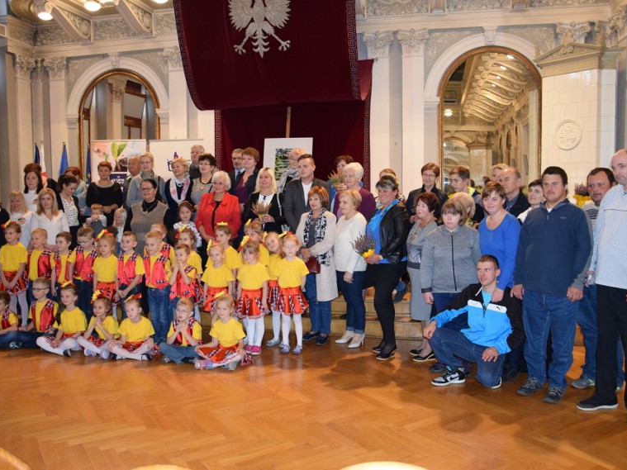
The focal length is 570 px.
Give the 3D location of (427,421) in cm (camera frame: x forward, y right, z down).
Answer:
(355, 71, 116)

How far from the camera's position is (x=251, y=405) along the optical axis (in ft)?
12.6

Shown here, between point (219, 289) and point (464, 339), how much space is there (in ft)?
7.32

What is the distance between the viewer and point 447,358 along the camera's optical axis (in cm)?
430

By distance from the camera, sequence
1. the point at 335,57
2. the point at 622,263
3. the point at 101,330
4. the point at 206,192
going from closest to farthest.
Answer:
the point at 622,263 < the point at 101,330 < the point at 206,192 < the point at 335,57

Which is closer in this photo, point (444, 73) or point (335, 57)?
point (335, 57)

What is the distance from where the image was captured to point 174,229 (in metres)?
5.84

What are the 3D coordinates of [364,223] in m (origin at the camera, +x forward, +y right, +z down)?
(5.17, 0.46, -0.10)

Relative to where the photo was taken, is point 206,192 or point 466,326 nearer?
point 466,326

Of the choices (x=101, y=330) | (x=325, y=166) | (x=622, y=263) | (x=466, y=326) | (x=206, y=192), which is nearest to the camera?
(x=622, y=263)

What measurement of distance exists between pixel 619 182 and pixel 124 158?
768cm

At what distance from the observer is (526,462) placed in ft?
9.80

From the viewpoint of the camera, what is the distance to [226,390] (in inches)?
164

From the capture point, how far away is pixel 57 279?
576 cm

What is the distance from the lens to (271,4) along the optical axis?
7.14 m

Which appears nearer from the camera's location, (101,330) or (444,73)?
(101,330)

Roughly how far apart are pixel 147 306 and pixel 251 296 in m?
1.28

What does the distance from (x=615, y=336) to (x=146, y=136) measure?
13.7 m

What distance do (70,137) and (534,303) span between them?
9434 mm

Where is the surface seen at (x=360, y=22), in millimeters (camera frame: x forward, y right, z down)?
(9059, 747, -3371)

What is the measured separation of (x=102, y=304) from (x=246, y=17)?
4154 millimetres

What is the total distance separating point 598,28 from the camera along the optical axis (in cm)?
848

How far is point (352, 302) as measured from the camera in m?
5.29
